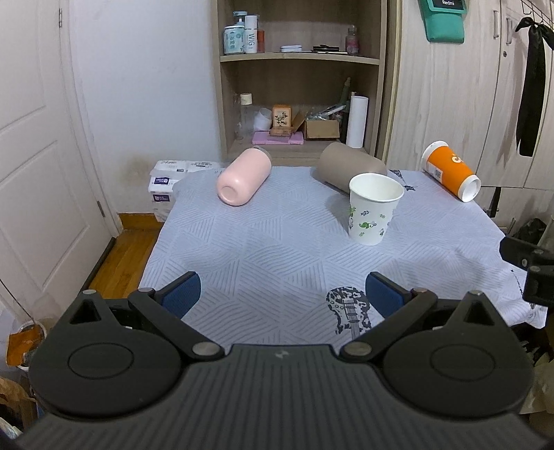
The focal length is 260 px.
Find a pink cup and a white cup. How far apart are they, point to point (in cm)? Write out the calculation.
Pink cup: pixel (239, 181), depth ≈ 37.6 cm
White cup: pixel (374, 216), depth ≈ 29.9 cm
Difference in the image plane ≈ 18.1 cm
Depth difference = 37.6 - 29.9 = 7.7 cm
Straight-line distance = sqrt(difference in the image plane^2 + depth difference^2) = sqrt(18.1^2 + 7.7^2) = 19.7 cm
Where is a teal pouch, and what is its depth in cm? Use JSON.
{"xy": [443, 28], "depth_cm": 44.1}
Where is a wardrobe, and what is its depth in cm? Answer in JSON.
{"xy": [458, 94], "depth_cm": 56.8}
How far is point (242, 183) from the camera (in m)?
0.38
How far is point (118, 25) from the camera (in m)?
0.74
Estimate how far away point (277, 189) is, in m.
0.45
